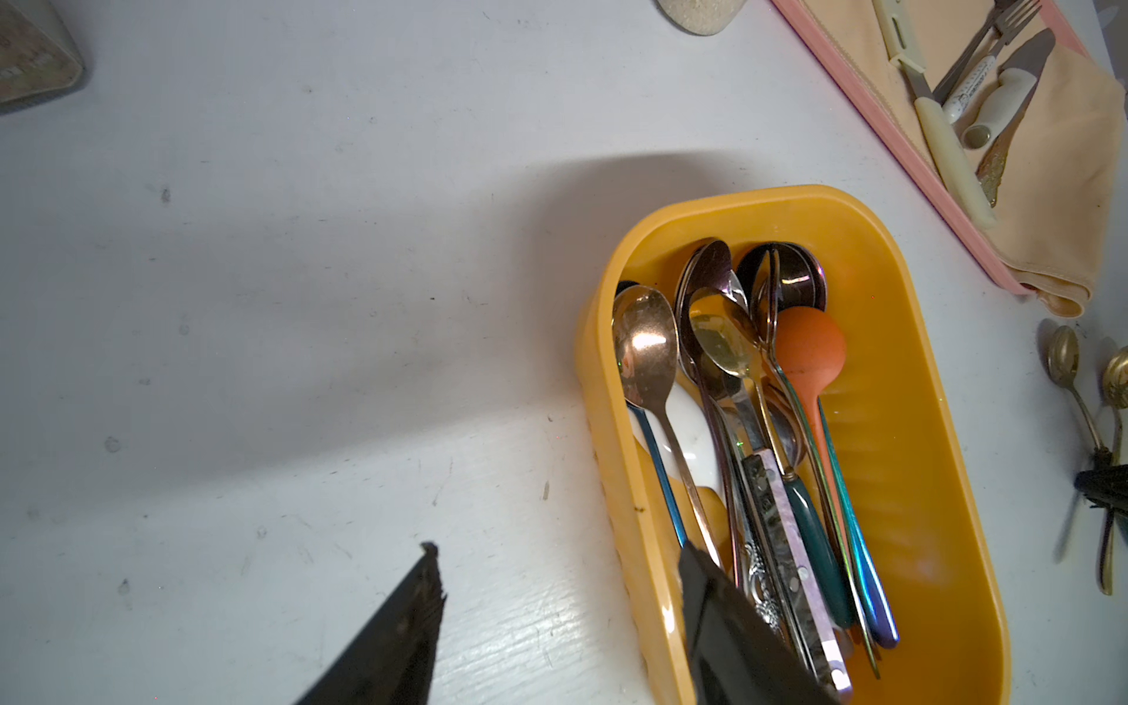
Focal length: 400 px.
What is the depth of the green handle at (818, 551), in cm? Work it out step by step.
True size ≈ 7.8 cm
Endpoints: (790, 480), (849, 627)
Apparent size = √((849 − 790)² + (627 − 480)²) = 158 px
Distance = focal length × true size ÷ apparent size = 400 × 7.8 ÷ 158 = 19.7 cm
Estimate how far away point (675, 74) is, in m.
0.24
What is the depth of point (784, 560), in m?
0.19
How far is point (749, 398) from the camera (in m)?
0.20
